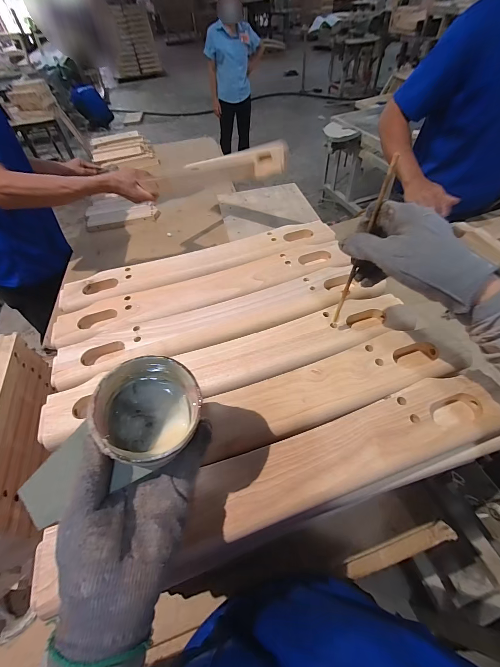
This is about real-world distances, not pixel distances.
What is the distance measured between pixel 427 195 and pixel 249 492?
88.6cm

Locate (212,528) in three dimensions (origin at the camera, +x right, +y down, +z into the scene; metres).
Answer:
(-0.034, 0.177, 0.257)

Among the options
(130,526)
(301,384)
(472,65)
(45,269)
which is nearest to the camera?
(130,526)

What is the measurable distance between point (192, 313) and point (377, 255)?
0.265 metres

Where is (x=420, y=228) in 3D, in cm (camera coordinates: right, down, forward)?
(14.4, -8.8, 24.0)

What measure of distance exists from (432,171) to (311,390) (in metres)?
1.011

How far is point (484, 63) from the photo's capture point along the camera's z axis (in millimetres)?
732

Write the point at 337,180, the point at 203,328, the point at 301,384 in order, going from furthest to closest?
the point at 337,180
the point at 203,328
the point at 301,384

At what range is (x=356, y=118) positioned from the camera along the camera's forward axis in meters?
2.254

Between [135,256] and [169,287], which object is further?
[135,256]

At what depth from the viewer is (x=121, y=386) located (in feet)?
0.846

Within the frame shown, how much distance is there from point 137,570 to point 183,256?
444 millimetres

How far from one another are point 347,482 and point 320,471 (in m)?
0.027

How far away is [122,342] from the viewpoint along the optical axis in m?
0.396

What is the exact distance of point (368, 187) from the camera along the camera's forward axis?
247.4 centimetres

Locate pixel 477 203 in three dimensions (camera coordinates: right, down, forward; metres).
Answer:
(0.797, -0.454, 0.995)

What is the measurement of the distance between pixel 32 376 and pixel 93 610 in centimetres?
40.2

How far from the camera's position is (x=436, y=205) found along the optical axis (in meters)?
0.771

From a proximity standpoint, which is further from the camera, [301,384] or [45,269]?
[45,269]

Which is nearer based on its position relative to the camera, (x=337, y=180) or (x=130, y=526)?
(x=130, y=526)

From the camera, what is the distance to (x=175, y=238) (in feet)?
3.565

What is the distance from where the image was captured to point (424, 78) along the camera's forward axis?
2.621 feet

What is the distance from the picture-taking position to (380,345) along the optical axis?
366mm
